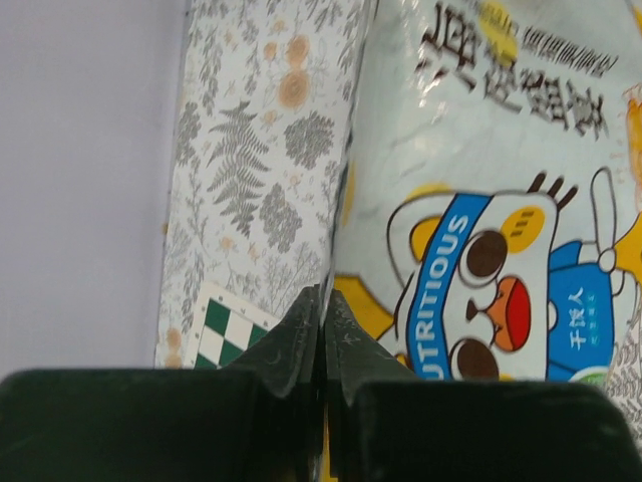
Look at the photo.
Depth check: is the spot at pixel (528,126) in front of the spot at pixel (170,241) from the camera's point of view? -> yep
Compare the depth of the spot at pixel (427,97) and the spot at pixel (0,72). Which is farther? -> the spot at pixel (0,72)
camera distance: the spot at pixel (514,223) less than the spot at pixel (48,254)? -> yep
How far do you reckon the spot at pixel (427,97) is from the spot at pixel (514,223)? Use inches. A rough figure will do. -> 3 inches
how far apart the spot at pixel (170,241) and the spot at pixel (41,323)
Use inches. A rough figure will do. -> 7 inches
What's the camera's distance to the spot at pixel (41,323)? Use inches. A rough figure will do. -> 19 inches
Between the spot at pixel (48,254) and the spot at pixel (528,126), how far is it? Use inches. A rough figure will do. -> 20 inches
